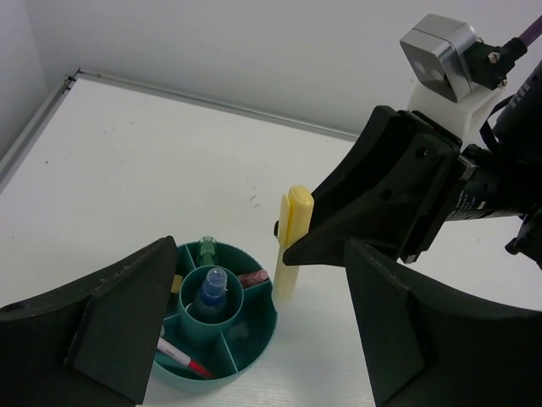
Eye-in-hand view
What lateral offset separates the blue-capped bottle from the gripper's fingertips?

I'd say 0.046 m left.

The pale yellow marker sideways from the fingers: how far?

It comes to 0.020 m right.

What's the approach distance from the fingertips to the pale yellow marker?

That'd be 0.043 m.

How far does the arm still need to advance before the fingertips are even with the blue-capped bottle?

Looks like 0.049 m.

